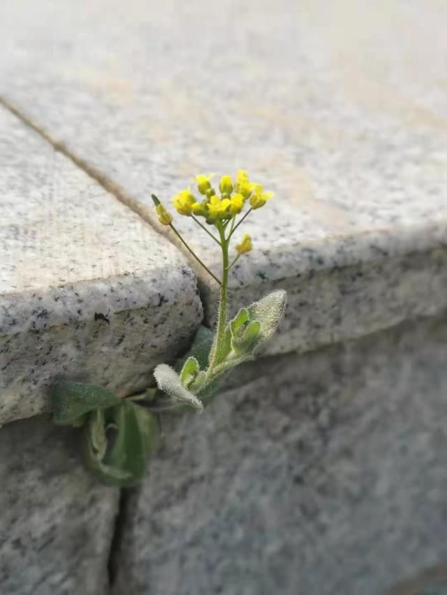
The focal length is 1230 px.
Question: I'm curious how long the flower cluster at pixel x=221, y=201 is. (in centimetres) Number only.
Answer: 2.6

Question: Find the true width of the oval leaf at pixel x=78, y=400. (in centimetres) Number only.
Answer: 1.2

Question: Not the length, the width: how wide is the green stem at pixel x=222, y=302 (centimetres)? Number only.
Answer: 0.2

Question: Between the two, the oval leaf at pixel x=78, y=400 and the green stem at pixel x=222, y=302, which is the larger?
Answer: green stem

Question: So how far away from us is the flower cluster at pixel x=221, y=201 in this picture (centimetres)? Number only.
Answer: 32.4

